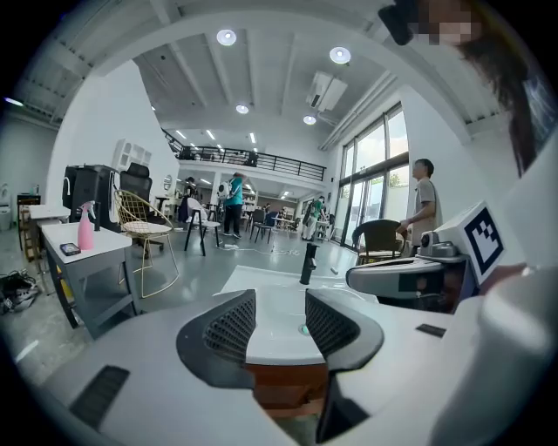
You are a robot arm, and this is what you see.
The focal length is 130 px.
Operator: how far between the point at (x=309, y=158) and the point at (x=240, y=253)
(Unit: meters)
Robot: 5.820 meters
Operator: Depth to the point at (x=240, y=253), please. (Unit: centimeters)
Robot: 212.0 centimeters
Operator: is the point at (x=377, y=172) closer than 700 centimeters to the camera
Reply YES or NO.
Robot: YES
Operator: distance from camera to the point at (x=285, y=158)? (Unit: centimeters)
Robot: 594.4 centimeters
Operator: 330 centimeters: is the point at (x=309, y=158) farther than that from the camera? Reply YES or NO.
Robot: YES
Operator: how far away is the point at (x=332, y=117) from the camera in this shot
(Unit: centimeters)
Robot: 430.2 centimeters
